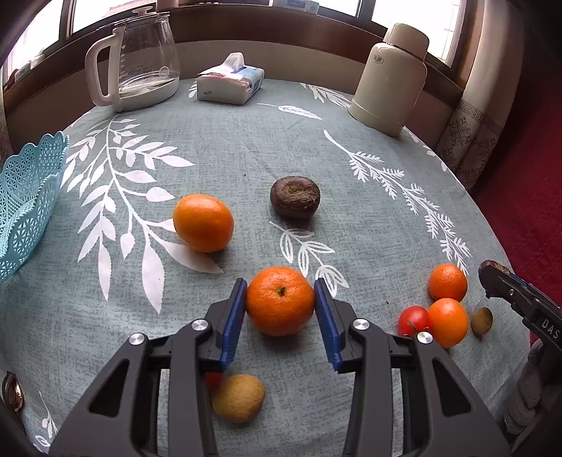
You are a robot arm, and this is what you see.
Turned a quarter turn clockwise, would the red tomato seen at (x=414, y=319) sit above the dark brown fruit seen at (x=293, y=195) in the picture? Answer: no
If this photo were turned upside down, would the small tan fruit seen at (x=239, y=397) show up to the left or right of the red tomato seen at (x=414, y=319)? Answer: right
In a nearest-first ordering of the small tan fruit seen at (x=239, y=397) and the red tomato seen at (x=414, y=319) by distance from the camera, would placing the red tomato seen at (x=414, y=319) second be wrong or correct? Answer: correct
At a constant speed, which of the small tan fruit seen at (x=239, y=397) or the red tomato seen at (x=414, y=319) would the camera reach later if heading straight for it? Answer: the red tomato
